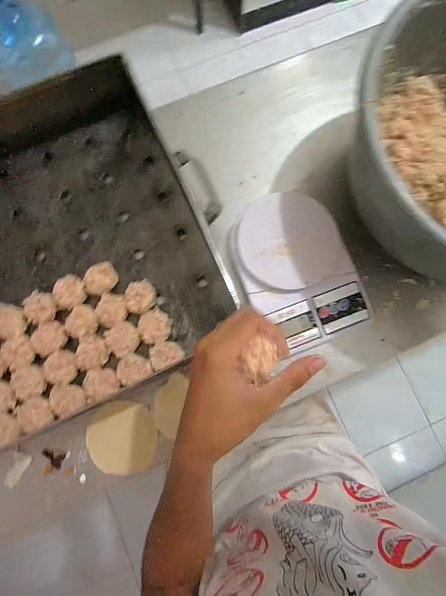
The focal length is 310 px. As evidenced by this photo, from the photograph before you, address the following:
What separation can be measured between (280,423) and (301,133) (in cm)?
49.1

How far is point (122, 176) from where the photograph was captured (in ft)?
1.57

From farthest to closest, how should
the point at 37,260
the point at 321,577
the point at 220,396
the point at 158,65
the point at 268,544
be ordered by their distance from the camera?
the point at 158,65 > the point at 37,260 > the point at 268,544 > the point at 321,577 > the point at 220,396

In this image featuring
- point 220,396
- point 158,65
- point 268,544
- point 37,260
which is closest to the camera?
point 220,396

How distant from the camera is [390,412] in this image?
127.8 cm

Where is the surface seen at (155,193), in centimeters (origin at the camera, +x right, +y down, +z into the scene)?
(-10.1, -15.5, 46.8)

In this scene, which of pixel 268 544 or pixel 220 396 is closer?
pixel 220 396

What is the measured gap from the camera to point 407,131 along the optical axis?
1.481 ft

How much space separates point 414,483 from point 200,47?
7.122 feet

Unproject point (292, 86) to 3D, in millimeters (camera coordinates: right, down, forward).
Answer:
(114, -345, 514)

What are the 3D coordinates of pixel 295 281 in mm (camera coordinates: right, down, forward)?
(98, -22, 422)

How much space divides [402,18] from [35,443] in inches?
26.02

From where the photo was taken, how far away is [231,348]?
250mm

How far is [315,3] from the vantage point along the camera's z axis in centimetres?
163.6

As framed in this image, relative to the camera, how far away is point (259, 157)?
49.9cm

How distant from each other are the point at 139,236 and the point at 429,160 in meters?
0.42

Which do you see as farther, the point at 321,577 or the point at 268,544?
the point at 268,544

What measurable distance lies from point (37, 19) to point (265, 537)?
1.64m

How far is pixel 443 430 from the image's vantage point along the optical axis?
1246 mm

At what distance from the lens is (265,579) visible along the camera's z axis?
1.027 ft

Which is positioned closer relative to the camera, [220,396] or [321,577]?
[220,396]

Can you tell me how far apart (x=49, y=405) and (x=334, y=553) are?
0.35 m

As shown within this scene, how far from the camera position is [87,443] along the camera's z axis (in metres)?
0.41
